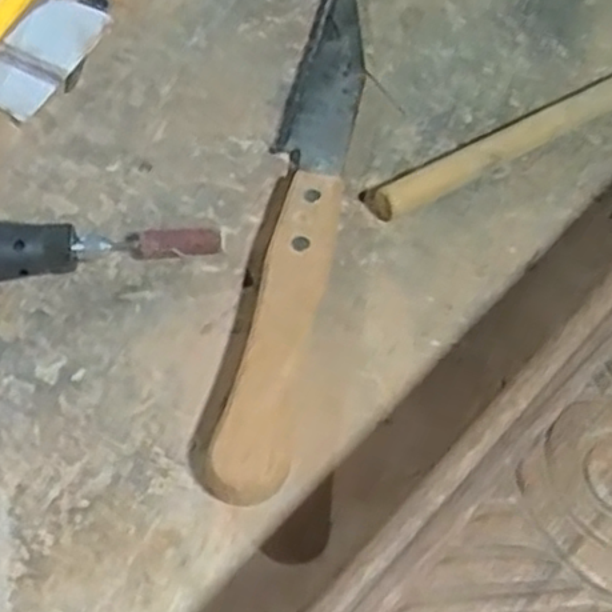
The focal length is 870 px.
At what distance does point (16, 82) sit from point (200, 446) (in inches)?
8.26

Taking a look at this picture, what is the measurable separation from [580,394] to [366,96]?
196 millimetres

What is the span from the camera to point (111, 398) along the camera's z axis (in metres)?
0.334

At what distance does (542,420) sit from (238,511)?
0.366ft

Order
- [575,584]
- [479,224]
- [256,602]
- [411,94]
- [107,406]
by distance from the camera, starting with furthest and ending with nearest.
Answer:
[411,94]
[479,224]
[107,406]
[256,602]
[575,584]

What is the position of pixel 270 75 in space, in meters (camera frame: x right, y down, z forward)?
(-0.018, -0.113, 0.426)

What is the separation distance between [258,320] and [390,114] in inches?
5.42

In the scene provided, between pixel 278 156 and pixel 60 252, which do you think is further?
pixel 278 156

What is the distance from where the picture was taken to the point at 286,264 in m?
0.347

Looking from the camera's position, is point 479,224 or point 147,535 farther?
point 479,224

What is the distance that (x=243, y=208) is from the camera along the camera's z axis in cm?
38.4

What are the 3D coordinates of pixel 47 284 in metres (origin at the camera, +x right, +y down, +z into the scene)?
(-0.106, -0.009, 0.360)

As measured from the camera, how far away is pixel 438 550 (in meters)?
0.260

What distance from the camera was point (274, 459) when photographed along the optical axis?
300 mm

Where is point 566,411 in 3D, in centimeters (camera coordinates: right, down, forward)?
(8.6, 3.5, 28.4)

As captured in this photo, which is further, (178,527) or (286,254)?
(286,254)

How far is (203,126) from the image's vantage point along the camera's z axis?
1.338ft

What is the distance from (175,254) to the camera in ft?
1.195

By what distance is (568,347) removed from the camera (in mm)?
292

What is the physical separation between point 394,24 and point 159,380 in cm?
22.6

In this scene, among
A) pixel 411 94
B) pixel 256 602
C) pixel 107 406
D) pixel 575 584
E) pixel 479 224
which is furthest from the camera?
pixel 411 94

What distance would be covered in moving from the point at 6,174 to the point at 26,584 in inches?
7.35

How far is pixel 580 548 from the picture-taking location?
26.6 cm
